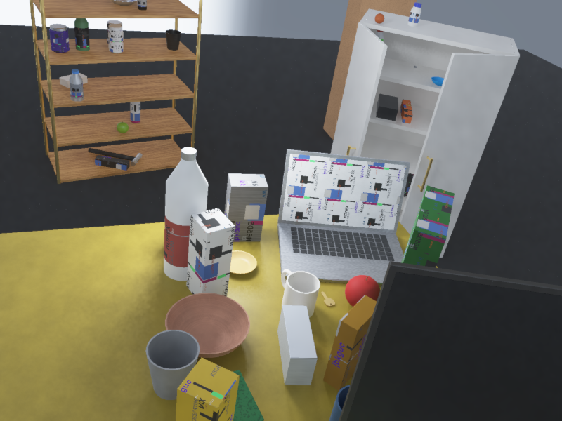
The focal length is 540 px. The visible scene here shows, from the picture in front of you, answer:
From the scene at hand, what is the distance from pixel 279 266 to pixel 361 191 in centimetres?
31.3

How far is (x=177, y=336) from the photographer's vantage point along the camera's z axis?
0.980 m

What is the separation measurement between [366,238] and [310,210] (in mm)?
166

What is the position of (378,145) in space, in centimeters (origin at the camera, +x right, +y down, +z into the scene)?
(47.8, -31.9, 266.0)

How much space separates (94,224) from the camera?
8.168 ft

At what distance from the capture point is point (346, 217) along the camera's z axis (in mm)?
1470

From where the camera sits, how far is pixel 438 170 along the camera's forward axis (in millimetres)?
2314

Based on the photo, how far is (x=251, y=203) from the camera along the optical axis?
4.340 ft

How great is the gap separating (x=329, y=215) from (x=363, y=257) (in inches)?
6.13

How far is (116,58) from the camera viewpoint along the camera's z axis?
2.555 m

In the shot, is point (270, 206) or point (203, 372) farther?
point (270, 206)

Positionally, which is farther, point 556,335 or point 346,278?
point 346,278

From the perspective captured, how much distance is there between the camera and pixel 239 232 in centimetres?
136.7

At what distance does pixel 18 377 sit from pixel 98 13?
190.2cm

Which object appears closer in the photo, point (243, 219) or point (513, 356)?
point (513, 356)

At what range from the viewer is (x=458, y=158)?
2.315m

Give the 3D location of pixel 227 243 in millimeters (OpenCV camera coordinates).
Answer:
(-109, 67, 1116)
